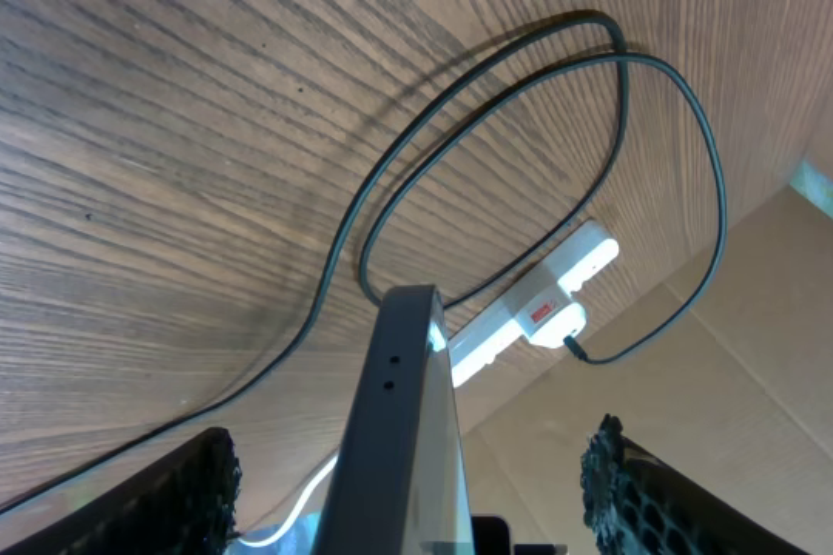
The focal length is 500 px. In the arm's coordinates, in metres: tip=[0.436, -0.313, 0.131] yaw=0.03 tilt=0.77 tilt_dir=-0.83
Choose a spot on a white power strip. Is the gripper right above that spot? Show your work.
White power strip: at (534, 313)
Spot straight below the gripper: (189, 69)
Offset right in the picture ≈ 0.171 m
Offset up in the picture ≈ -0.265 m
Picture right, in the arm's axes = (cos(yaw), sin(yaw)) = (cos(0.03), sin(0.03)) = (1.000, 0.030)
Picture up, in the arm's axes = (-sin(yaw), cos(yaw)) = (-0.030, 1.000)
Move = offset right × picture right + offset up × picture up = 0.171 × (1.000, 0.030) + (-0.265) × (-0.030, 1.000) = (0.179, -0.260) m
Target = tip + move = (0.436, -0.313) + (0.179, -0.260) = (0.615, -0.573) m
Distance to move = √(0.179² + (-0.260)²) = 0.316 m
Lined up (within 0.02 m)? 0.316 ≥ 0.02, so no
